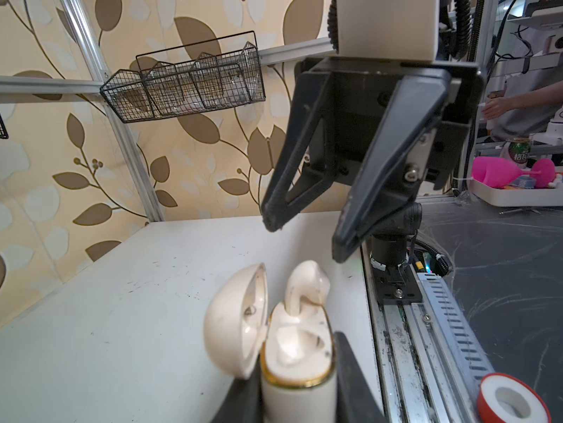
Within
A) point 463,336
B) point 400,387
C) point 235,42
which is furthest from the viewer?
point 235,42

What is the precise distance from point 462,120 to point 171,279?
0.575 m

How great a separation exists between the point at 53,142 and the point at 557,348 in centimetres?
103.5

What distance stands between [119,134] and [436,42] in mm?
931

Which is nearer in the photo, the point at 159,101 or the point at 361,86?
the point at 361,86

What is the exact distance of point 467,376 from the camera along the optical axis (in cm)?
25.3

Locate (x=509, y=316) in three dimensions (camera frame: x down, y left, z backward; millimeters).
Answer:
(136, -317, -301)

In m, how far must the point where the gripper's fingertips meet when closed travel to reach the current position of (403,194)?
0.091

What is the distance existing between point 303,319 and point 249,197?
75.3 centimetres

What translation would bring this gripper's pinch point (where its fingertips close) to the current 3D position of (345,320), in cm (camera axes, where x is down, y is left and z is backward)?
(10.7, -9.3, -26.3)

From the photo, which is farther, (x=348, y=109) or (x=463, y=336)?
(x=463, y=336)

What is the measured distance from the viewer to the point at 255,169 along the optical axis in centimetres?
78.1

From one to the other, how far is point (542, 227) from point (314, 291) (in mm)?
632

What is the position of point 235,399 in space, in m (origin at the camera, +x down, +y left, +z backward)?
(0.047, 0.012, -0.064)

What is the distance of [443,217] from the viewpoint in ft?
1.799

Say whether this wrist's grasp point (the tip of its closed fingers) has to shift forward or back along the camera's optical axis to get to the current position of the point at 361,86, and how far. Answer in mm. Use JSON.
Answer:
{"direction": "forward", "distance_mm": 25}

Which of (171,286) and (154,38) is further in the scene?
(154,38)

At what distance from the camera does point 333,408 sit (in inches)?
2.50

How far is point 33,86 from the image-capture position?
0.597m

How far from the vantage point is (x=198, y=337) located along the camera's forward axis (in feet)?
1.269

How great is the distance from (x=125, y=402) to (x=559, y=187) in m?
0.942

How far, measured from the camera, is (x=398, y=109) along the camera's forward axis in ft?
0.317

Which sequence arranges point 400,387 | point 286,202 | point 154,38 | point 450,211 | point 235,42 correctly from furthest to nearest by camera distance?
point 154,38, point 235,42, point 450,211, point 400,387, point 286,202

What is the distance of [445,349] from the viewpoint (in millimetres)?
284

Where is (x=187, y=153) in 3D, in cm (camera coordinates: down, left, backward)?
(-18.3, 31.2, -81.6)

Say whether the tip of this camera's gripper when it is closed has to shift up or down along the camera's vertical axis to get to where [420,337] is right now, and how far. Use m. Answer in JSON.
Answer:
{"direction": "down", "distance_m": 0.110}

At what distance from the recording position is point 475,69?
4.05 inches
